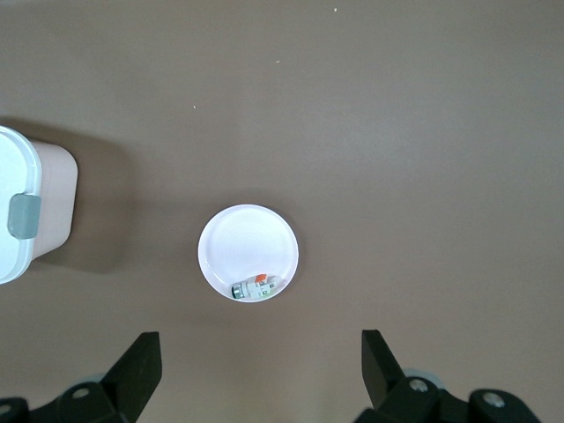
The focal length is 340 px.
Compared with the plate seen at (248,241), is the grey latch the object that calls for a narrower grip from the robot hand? yes
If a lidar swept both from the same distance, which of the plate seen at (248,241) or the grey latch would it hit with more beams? the plate
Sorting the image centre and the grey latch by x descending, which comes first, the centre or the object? the centre
